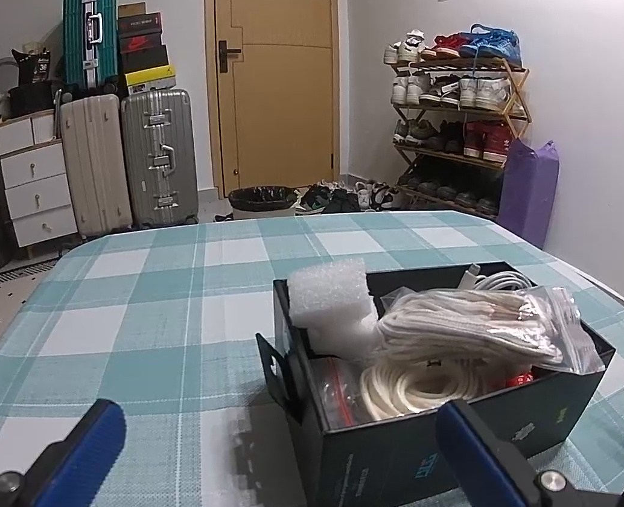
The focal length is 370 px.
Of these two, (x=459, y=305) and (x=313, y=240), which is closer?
(x=459, y=305)

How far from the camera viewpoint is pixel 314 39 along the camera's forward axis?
2.28m

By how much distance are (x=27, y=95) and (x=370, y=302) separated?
1947 mm

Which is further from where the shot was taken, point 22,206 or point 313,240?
point 22,206

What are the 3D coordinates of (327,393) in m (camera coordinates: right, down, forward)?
(0.009, 0.070, 0.178)

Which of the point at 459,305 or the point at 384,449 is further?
the point at 459,305

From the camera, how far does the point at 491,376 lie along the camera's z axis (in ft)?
0.55

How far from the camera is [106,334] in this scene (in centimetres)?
27.9

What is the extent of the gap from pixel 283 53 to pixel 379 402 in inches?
99.17

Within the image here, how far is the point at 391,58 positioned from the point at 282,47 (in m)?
0.90

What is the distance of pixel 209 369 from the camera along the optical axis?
249mm

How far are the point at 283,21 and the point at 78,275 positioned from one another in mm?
2371

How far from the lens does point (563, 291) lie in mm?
178

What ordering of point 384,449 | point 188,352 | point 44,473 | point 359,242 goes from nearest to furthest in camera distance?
1. point 44,473
2. point 384,449
3. point 188,352
4. point 359,242

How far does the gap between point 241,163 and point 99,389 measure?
231.7cm

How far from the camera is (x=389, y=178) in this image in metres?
2.34

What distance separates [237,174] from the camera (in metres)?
2.42

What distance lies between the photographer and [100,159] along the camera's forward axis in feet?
5.02

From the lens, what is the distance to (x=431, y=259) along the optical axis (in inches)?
17.46

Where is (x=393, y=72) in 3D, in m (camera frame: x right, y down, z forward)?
(0.518, -1.136, 2.079)

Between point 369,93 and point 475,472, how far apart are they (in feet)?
8.38

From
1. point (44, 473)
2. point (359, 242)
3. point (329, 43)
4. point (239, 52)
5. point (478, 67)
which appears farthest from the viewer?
point (329, 43)

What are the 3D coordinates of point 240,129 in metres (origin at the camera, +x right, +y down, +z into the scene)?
(-0.453, -0.822, 2.308)
